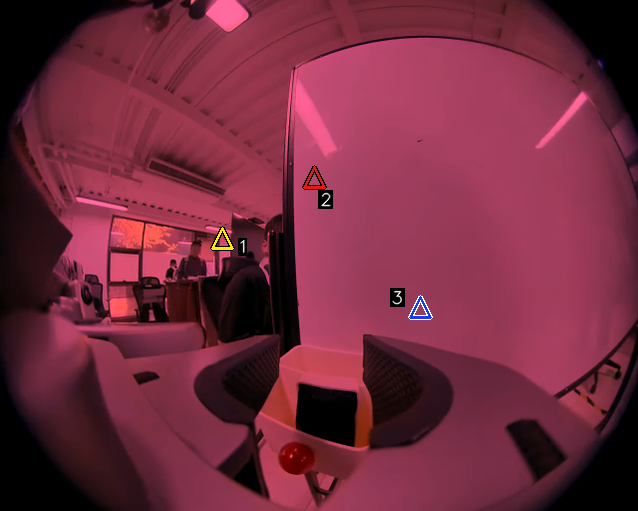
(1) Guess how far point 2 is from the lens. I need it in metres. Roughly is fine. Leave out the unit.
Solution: 0.2
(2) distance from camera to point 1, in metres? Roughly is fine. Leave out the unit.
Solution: 3.5
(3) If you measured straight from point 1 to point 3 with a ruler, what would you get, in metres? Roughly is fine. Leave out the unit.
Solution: 4.2
